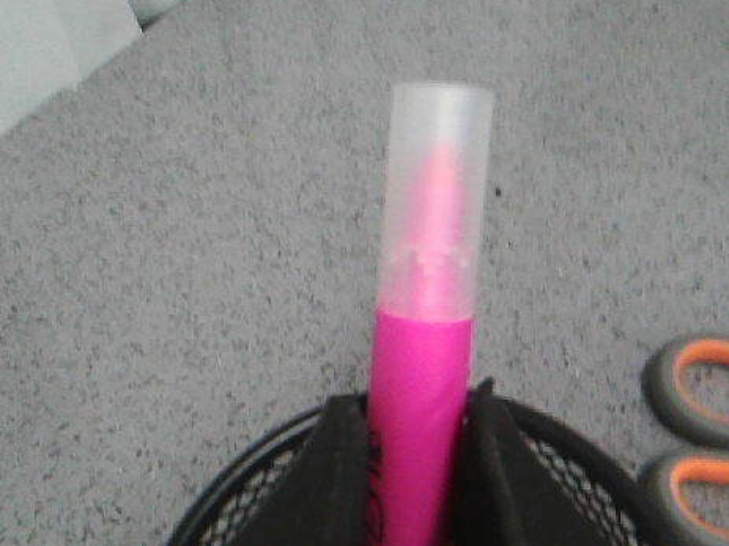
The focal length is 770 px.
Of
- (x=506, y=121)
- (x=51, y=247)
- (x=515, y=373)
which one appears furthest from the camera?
(x=506, y=121)

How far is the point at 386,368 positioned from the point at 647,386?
0.188m

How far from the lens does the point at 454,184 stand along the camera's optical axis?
3.91 inches

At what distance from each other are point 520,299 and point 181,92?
214mm

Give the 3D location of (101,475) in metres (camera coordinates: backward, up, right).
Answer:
(-0.260, -0.065, -0.083)

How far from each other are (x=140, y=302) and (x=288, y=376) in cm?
7.1

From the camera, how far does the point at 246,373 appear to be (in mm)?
282

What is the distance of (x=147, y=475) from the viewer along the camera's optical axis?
25.8 centimetres

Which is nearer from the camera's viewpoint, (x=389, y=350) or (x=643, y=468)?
(x=389, y=350)

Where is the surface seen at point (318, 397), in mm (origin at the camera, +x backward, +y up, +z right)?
(-272, -43, -16)

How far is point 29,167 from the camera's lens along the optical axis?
368 mm

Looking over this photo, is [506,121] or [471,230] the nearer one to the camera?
[471,230]

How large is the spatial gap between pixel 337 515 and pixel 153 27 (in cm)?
41.8

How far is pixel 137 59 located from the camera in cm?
42.6

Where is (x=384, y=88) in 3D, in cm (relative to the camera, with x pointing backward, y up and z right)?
(-39.1, 9.4, 1.0)

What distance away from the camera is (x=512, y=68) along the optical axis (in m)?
0.395

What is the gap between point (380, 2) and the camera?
451 millimetres

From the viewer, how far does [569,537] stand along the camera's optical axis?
7.8cm

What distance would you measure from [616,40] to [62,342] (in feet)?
1.007

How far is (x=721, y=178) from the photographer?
32.8 centimetres

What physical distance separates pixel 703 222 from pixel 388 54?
189 millimetres

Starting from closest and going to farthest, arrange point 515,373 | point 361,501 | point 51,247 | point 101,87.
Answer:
point 361,501 < point 515,373 < point 51,247 < point 101,87

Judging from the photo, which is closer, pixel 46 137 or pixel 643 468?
pixel 643 468
